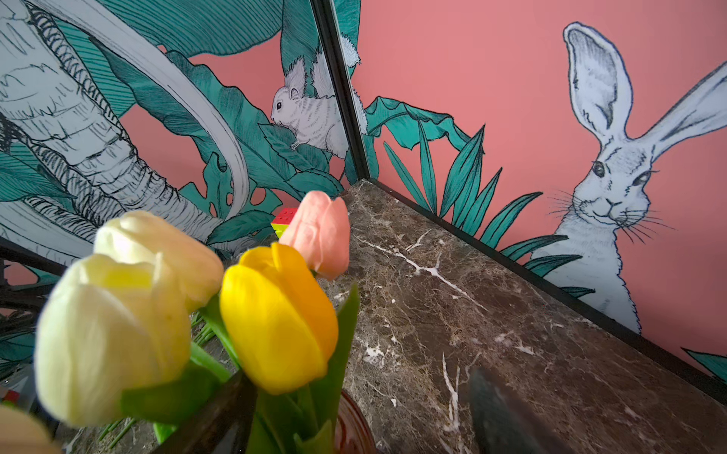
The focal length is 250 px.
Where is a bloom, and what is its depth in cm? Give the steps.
Location: (319, 229)
Endpoints: (294, 216), (348, 247)
Size in pixels = sqrt((348 - 294)^2 + (247 - 216)^2) = 62 px
Physical size: about 3.0 cm
Depth = focal length * physical size / size in pixels = 250 * 3.0 / 62 = 12.1 cm
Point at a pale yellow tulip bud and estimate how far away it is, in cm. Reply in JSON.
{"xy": [137, 235], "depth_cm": 8.9}
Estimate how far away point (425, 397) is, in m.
0.308
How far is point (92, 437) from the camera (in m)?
0.373
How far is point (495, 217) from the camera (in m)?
0.427
